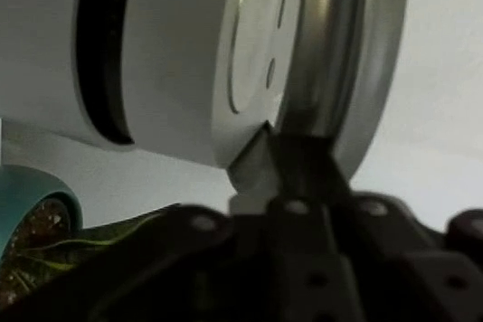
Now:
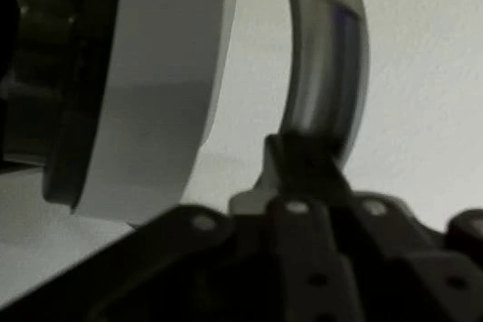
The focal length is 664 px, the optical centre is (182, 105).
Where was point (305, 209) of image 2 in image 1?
on the gripper
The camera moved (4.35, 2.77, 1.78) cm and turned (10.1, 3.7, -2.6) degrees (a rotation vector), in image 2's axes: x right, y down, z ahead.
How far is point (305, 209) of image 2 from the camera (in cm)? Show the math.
Match in image 1: it moves with the camera, so can't triangulate
Depth ≈ 12.7 cm
